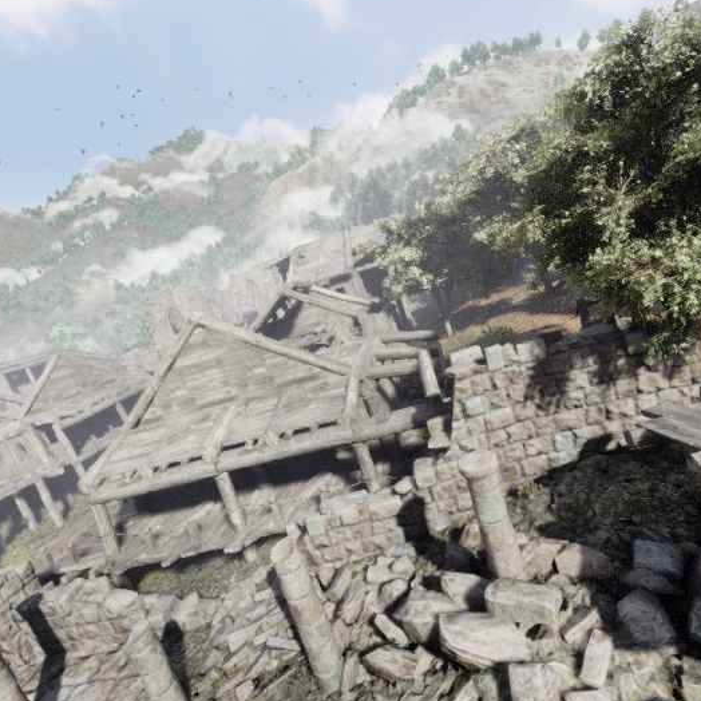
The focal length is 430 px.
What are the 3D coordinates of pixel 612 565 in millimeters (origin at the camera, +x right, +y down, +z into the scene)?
(4046, 3340, 6500)

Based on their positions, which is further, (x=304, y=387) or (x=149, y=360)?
(x=149, y=360)

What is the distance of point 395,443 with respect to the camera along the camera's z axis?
537 inches

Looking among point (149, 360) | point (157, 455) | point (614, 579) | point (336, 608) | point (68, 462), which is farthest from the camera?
point (149, 360)

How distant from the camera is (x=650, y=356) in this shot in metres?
7.99

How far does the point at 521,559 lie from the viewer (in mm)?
6671

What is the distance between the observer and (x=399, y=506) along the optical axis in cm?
938

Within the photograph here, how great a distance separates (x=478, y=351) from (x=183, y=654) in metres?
9.86

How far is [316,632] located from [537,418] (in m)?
5.84

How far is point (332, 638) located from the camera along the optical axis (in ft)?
23.9

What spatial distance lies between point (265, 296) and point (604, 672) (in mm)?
65326

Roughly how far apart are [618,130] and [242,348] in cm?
1101

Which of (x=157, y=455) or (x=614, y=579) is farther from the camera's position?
(x=157, y=455)

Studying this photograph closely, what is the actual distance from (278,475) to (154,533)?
13.5 feet

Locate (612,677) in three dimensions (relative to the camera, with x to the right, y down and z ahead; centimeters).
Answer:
(328, 412, 522)

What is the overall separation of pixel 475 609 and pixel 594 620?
73.9 inches

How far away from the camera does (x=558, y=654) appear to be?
219 inches

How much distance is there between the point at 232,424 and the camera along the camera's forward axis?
13276 mm

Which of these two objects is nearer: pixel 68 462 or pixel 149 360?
pixel 68 462

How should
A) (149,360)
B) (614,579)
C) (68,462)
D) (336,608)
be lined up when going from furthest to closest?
1. (149,360)
2. (68,462)
3. (336,608)
4. (614,579)

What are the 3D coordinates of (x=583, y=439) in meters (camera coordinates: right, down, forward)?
(4.85, 1.87, 8.83)

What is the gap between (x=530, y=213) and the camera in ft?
31.0

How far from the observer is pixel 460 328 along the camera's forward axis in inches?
991
